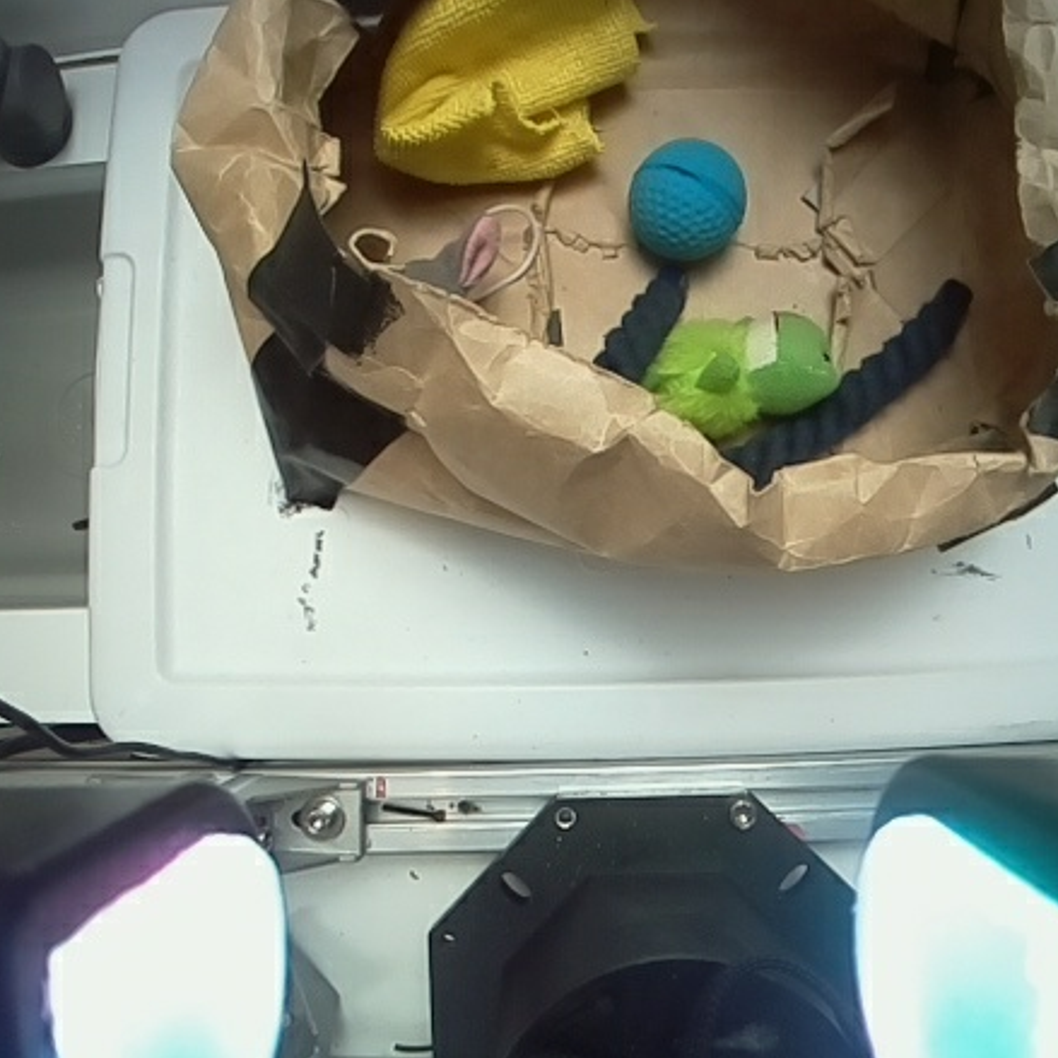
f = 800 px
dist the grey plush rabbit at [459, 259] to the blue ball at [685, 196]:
8.2 cm
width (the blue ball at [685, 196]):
4.0 cm
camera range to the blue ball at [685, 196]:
26.5 cm
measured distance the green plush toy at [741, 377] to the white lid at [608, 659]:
10.7 cm
